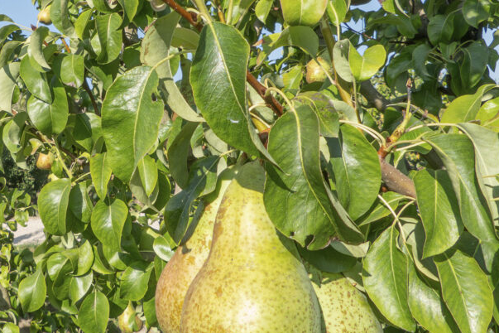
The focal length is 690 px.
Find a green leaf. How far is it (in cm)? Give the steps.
Location: (298, 180)
Opposite edges: (291, 109), (310, 248)
Size in the image = √((310 − 291)² + (248 − 109)²) = 140 px
Real size ≈ 6.7 cm
Distance from the camera = focal length × real size ÷ size in the image = 690 × 6.7 ÷ 140 = 33.0 cm
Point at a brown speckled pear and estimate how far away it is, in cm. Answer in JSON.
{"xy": [250, 304], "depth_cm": 35.1}
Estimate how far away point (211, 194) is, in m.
0.430
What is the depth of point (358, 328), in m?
0.382
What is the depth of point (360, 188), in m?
0.348
